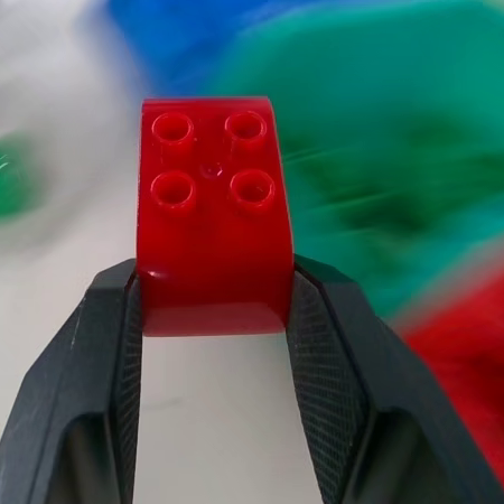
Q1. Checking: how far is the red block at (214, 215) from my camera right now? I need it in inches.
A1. I'd estimate 3.5 inches.

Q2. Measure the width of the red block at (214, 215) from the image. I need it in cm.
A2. 3.1 centimeters, roughly.

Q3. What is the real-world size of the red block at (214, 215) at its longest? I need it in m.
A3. 0.055 meters, roughly.

